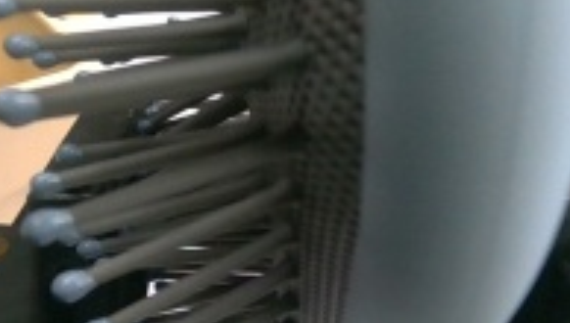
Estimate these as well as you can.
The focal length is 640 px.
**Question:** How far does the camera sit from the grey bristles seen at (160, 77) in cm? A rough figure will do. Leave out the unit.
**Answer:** 6

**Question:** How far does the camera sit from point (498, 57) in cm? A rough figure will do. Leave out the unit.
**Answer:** 5

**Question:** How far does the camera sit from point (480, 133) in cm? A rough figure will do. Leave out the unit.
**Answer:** 5

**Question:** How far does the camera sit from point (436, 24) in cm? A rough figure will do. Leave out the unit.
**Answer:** 5

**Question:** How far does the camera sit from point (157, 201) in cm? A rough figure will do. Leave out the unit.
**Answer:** 7

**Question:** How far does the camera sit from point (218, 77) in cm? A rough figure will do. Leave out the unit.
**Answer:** 6

